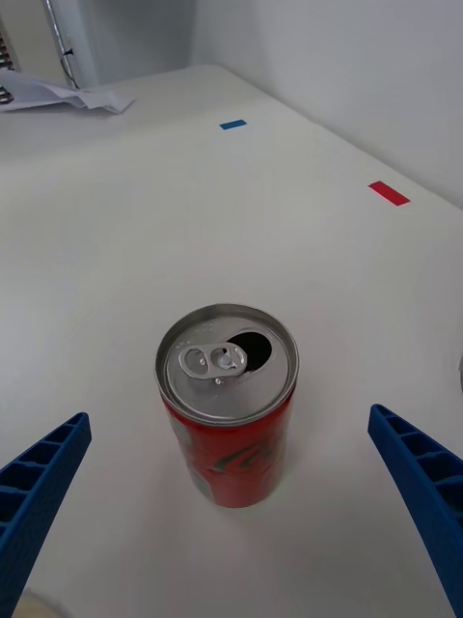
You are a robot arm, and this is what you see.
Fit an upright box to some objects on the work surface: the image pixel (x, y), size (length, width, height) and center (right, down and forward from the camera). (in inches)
1. red soda can: [227, 375]; [1.9, 1.9, 4.2]; [0.0, 2.1, 6.8] in

